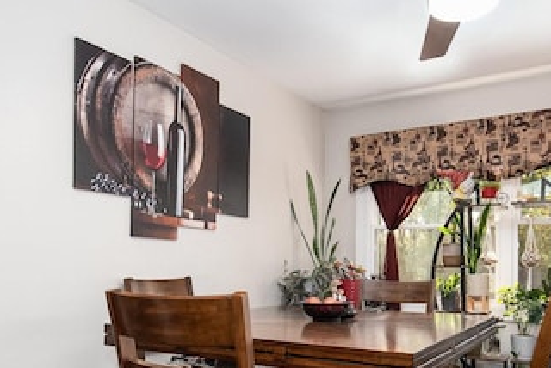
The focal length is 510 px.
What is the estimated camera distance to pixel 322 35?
10.1 feet

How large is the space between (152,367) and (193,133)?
6.52ft

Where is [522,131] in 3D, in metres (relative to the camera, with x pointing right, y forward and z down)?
(1.71, 3.51, -0.35)

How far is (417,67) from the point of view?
351 cm

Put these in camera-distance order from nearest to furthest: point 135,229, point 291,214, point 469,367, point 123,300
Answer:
1. point 123,300
2. point 135,229
3. point 469,367
4. point 291,214

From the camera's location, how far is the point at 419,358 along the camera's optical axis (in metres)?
1.18

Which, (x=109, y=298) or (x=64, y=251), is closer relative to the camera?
(x=109, y=298)

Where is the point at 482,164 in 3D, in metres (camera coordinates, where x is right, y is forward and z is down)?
(1.48, 3.60, -0.13)

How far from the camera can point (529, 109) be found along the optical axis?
3578 millimetres

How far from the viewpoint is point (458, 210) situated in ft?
11.2

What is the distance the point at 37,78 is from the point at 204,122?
1.06 meters

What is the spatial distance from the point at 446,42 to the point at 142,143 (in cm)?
158

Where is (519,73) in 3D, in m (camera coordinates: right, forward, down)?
(1.67, 3.54, -0.74)

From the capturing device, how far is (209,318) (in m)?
1.14

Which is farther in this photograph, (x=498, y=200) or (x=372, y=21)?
(x=498, y=200)

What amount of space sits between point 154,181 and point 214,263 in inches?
26.8

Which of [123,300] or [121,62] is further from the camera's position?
[121,62]

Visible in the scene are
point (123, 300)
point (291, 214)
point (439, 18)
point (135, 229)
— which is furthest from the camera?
point (291, 214)

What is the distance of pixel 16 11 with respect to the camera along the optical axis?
7.33ft

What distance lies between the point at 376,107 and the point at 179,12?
6.37 feet

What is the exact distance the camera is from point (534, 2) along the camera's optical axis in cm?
265

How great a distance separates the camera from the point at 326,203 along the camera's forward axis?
4.36m

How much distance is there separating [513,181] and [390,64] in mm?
1217
